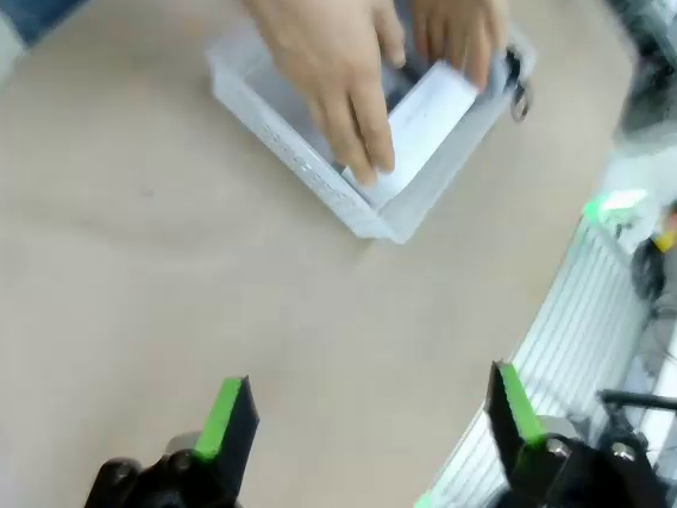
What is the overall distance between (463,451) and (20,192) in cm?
66.5

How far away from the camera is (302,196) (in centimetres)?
38.8

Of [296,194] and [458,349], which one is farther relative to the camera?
[458,349]

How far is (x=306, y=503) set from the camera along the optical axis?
0.361 metres

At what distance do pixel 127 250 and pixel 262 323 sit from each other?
12.9 cm

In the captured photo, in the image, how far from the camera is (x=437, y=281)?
17.25 inches

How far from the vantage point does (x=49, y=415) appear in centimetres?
28.1

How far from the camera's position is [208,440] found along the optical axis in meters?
0.099

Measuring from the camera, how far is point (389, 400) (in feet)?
1.331

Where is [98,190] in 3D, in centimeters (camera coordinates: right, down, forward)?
(-19.8, -5.2, 31.7)

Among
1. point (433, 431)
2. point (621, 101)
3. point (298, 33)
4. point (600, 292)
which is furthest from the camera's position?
point (600, 292)

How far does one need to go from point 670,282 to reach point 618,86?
1.765ft

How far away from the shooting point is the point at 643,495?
65 mm

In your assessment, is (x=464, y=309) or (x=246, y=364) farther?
(x=464, y=309)

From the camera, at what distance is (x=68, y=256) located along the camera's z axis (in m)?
0.303

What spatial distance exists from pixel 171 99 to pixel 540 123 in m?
0.463

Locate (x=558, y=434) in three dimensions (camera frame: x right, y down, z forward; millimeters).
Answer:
(55, 45, 91)

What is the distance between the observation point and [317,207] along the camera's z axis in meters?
0.393

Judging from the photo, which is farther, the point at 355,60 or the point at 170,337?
the point at 170,337

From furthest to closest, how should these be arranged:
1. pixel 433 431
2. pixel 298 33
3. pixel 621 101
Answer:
pixel 621 101 → pixel 433 431 → pixel 298 33

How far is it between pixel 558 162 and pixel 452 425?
375 mm

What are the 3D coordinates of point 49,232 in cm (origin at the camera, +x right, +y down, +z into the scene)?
(-23.5, -1.7, 29.7)

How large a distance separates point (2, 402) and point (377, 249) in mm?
370
